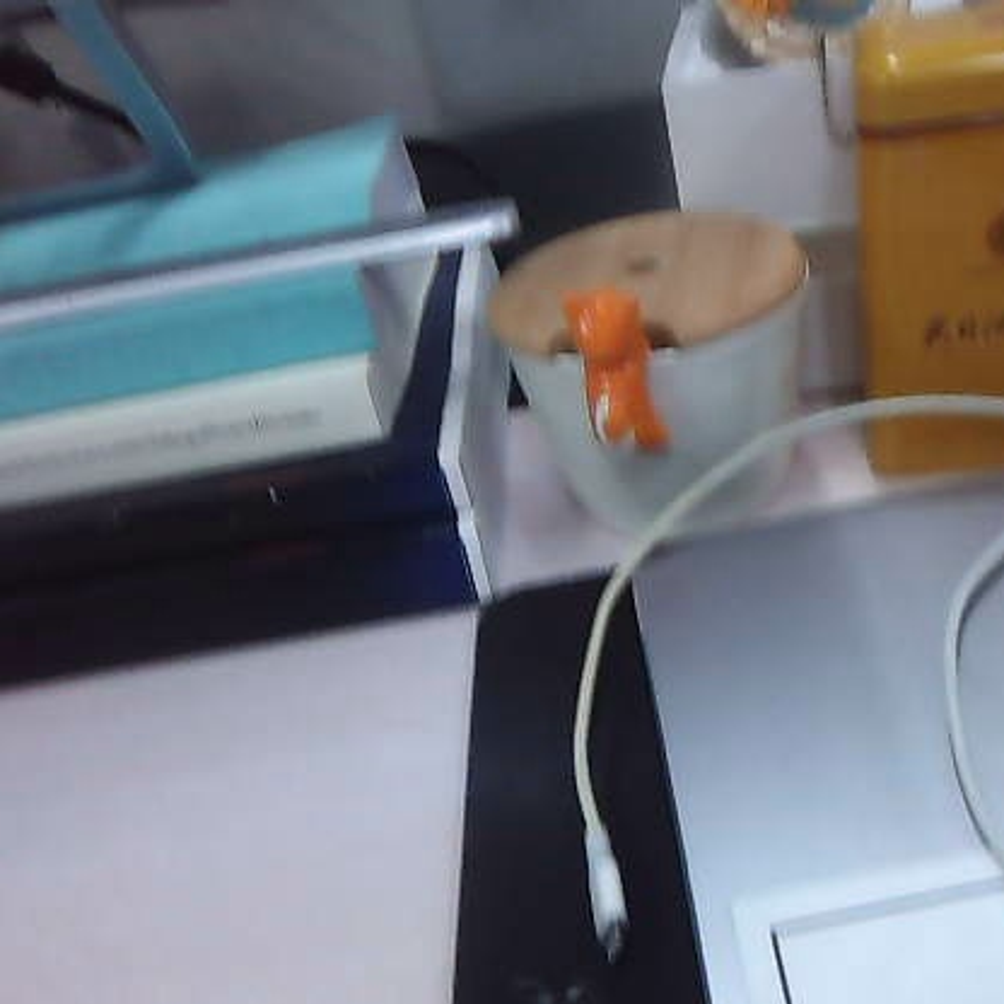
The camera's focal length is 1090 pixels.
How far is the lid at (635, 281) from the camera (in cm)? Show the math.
True span: about 10.2 cm
Opposite edges: (496, 293), (803, 267)
Span in the image = sqrt((803 - 496)^2 + (293 - 267)^2) = 308 px
Distance = focal length * true span / span in the image = 1090 * 10.2 / 308 = 36.1 cm
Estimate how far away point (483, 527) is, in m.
0.370
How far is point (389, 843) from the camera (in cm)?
28.4
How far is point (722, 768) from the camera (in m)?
0.257
